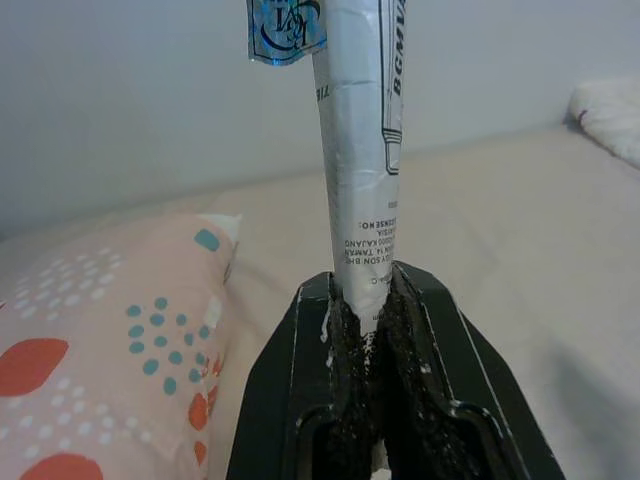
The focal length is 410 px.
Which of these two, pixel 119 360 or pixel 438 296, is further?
pixel 119 360

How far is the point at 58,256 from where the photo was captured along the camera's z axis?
0.494 metres

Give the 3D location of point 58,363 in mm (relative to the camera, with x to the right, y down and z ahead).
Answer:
(-227, 102, 352)

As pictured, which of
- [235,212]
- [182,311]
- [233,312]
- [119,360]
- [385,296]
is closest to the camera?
[385,296]

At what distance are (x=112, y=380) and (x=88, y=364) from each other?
26mm

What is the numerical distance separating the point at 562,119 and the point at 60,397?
3.409ft

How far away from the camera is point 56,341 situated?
0.371 meters

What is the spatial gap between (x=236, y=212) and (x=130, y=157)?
0.822 ft

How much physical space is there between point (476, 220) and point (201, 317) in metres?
0.479

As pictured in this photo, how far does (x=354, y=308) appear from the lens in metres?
0.079

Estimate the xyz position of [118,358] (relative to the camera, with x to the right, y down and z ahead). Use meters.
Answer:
(-0.184, 0.103, 0.369)

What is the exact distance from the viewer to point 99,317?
397mm

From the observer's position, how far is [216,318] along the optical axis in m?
0.491

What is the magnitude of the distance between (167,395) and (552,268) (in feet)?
1.732

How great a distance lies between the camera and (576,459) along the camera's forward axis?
0.393 m

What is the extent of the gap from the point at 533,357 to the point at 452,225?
270 mm

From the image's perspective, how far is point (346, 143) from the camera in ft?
0.234

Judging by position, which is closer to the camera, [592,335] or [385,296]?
[385,296]

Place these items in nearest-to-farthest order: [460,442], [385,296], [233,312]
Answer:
[460,442]
[385,296]
[233,312]

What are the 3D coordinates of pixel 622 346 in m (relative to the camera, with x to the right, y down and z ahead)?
(0.350, 0.119, 0.478)

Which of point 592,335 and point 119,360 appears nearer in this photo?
point 119,360

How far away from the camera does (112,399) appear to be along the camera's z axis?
34.0cm

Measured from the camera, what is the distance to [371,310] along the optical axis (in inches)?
3.10
